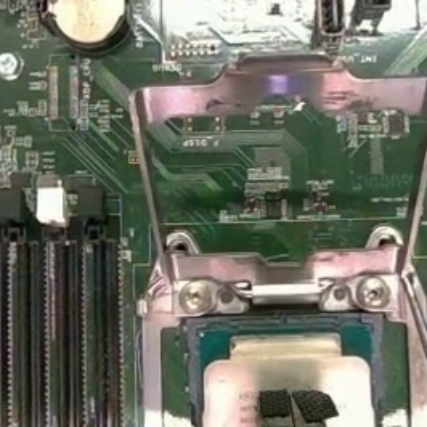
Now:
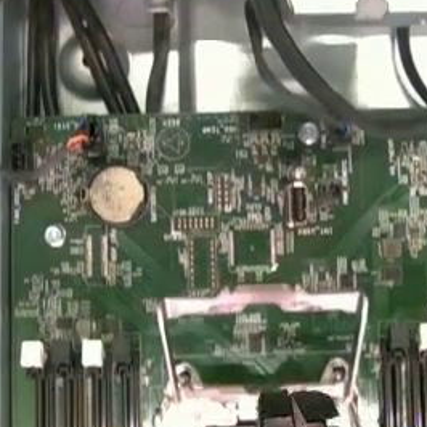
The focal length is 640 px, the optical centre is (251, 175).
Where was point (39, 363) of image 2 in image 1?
out of view
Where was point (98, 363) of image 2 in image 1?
[60, 219]
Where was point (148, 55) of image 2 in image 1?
out of view
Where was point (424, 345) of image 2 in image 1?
out of view
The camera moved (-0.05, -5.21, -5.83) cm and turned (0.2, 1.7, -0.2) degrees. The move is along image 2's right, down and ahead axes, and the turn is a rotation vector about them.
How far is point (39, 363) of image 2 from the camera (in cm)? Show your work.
Match in image 1: out of view, so can't triangulate
Depth by eye ≈ 21.4 cm
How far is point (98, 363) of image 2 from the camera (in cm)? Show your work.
Match in image 1: (60, 219)
Lens distortion: small
With the camera's turn undone = (60, 219) rotated by (-0.2, -1.7, 0.2) degrees = (39, 221)
Disparity in y = 221 - 363 = -142 px
Pixels from centre = 221 - 175 = 46 px
Depth = (focal length × move down - pixels from centre × move ahead) / disparity = (640 × (-5.21) - 46 × (-5.83)) / (-142) = (-3334.4 - (-268.18)) / (-142) = -3066.22 / (-142) = 21.6 cm
